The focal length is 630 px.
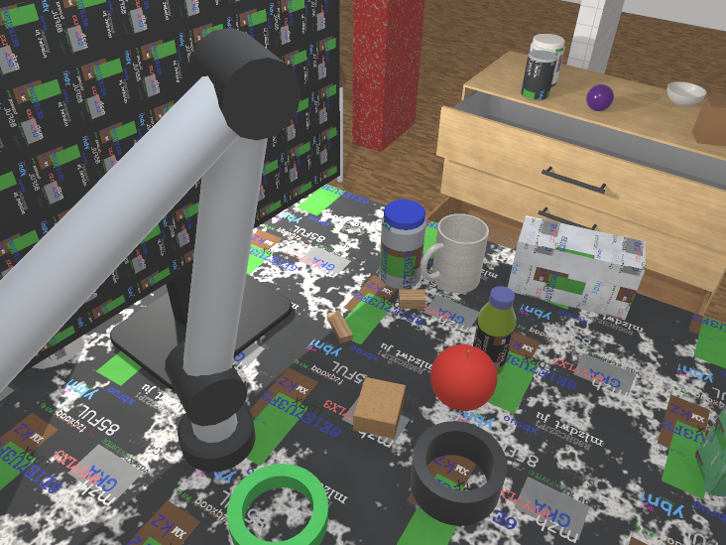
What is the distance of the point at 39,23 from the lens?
557 mm

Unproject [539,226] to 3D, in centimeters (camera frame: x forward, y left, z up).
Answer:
(94.7, -26.6, 6.9)

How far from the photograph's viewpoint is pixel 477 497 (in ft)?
2.164

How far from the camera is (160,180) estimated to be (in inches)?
18.25

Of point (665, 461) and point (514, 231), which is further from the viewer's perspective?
point (514, 231)

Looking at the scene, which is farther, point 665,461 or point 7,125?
point 665,461

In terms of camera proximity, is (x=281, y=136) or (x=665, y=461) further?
(x=281, y=136)

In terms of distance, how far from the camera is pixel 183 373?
0.661 m

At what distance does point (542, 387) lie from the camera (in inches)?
32.93

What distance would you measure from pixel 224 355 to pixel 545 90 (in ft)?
4.245

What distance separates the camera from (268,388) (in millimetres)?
826

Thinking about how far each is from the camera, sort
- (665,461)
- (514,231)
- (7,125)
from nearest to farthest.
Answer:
(7,125)
(665,461)
(514,231)

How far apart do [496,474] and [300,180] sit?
1.658 ft

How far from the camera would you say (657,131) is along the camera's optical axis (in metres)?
1.537

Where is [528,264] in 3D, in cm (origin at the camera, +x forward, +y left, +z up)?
(93.8, -24.7, 1.2)

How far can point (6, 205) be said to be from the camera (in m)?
0.603

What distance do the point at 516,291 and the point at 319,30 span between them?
480mm

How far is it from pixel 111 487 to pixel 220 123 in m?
0.460

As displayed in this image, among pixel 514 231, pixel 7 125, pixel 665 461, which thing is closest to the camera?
pixel 7 125

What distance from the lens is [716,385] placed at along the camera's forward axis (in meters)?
0.845

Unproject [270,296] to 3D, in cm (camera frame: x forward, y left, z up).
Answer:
(94.8, 14.0, -3.6)

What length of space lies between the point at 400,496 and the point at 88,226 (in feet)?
1.497

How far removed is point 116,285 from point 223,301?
218 mm
